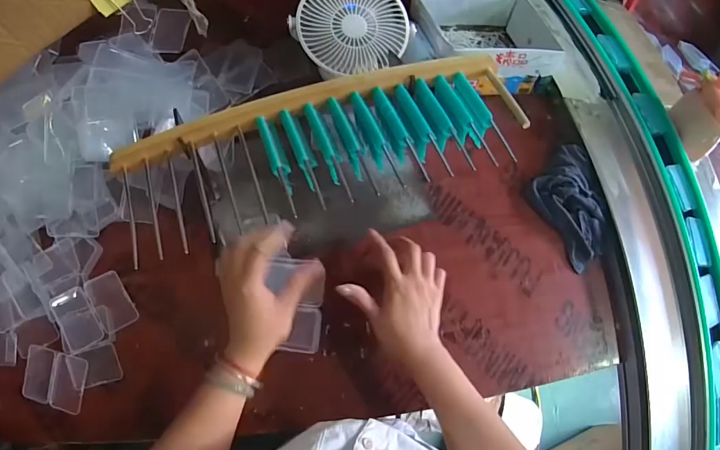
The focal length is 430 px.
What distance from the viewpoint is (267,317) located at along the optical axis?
41.2cm

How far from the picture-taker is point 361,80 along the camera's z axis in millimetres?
489

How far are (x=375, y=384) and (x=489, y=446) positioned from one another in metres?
0.176

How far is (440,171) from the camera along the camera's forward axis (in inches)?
24.54

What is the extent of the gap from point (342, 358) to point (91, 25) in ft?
2.065

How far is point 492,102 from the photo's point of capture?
0.712 m

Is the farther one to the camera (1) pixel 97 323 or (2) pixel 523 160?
(2) pixel 523 160

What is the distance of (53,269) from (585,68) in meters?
0.967

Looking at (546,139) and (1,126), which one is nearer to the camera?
(1,126)

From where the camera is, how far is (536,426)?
1.292 metres

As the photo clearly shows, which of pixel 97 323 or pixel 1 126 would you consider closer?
pixel 1 126

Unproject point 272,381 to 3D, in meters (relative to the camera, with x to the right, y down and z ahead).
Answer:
(-0.106, 0.196, 0.501)

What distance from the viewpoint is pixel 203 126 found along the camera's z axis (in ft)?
1.497

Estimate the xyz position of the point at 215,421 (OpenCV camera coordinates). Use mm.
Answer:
(-143, 202, 387)

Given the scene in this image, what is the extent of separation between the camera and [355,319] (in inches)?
21.12

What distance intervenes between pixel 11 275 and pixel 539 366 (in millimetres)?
773

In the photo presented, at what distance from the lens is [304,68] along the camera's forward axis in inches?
26.69

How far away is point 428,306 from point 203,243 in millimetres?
321

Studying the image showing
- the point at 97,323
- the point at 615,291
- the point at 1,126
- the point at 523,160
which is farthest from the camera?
the point at 523,160

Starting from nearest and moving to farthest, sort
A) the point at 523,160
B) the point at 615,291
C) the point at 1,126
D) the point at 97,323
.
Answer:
1. the point at 1,126
2. the point at 97,323
3. the point at 615,291
4. the point at 523,160

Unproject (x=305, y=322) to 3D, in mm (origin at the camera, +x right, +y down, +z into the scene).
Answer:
(-63, 115, 490)

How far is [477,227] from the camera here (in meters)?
0.597

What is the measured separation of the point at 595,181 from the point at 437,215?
286 mm
